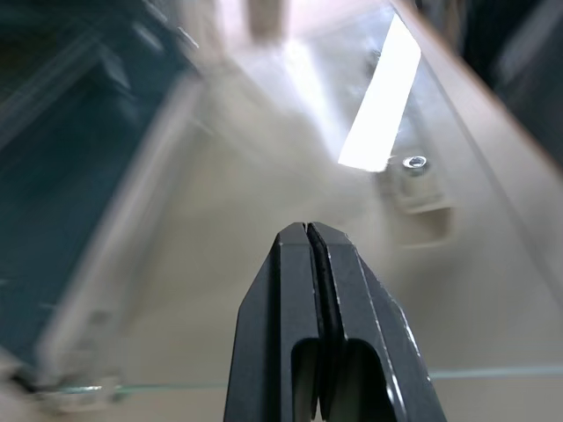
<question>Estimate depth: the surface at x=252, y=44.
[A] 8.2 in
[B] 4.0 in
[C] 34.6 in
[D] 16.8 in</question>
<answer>D</answer>
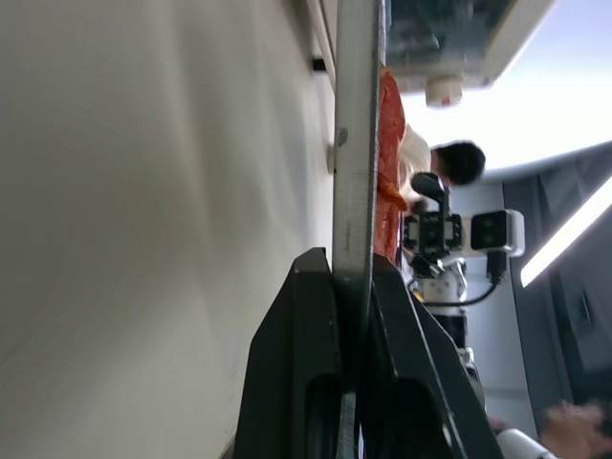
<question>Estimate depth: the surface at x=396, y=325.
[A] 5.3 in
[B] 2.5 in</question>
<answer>B</answer>
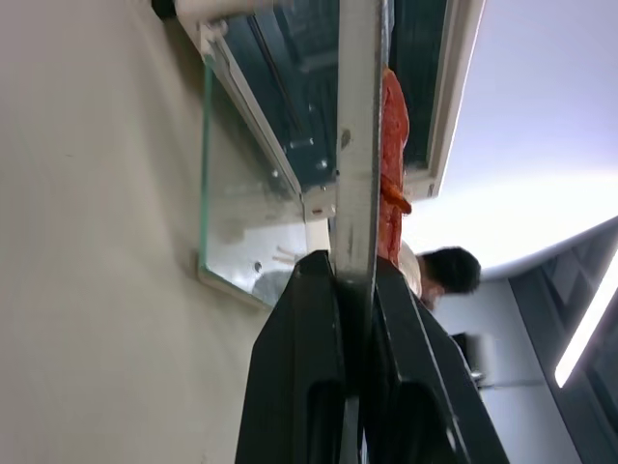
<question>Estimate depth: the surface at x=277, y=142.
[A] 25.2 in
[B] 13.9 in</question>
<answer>B</answer>
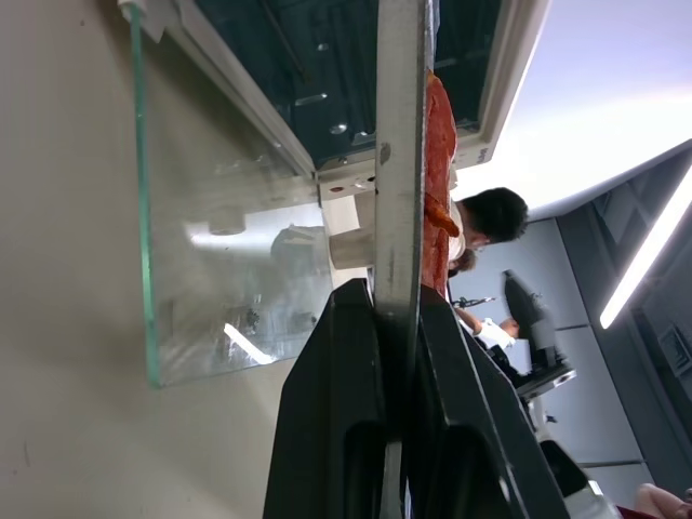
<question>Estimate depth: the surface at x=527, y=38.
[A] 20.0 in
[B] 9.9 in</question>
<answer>B</answer>
